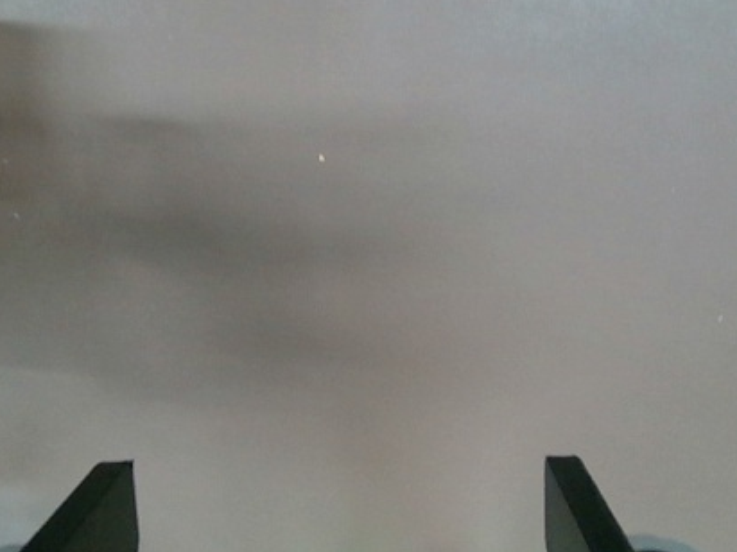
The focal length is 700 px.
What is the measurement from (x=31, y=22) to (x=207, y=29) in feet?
0.553

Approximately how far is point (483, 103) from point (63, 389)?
1.732 feet

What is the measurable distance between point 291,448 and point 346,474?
0.207 ft

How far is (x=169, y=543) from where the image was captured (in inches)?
31.56

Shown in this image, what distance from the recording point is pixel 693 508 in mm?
690

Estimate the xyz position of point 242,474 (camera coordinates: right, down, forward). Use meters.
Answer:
(-0.132, 0.208, 0.756)

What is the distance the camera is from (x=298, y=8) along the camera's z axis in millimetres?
588

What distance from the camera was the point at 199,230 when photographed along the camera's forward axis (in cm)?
67.0

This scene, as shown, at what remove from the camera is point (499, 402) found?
0.683m

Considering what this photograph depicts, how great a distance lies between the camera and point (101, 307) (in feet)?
2.345

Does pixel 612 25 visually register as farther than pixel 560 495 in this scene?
Yes

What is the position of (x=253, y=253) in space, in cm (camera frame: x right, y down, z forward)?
(-10.9, -2.3, 67.0)

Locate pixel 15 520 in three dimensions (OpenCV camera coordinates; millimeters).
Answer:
(-403, 278, 825)

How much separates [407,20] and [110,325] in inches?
16.70

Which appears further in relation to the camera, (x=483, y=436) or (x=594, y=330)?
(x=483, y=436)

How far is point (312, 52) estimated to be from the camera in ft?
1.964

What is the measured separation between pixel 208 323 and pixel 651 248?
427mm

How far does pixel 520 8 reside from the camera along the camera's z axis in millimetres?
561

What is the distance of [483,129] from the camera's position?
23.57 inches

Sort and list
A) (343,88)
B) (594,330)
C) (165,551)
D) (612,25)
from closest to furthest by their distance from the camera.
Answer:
(612,25) < (343,88) < (594,330) < (165,551)

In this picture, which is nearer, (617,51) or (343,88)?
(617,51)

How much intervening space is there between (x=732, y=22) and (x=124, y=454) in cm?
72.4

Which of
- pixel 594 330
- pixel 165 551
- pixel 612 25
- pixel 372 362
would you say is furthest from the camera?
pixel 165 551
